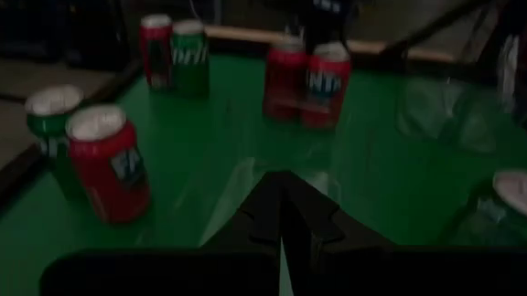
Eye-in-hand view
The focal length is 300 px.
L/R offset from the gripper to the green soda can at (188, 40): 4.4 inches left
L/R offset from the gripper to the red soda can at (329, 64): 4.1 inches right
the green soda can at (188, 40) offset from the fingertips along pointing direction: 16.5 inches
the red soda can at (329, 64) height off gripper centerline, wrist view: 0.2 inches up
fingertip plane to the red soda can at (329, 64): 13.3 inches
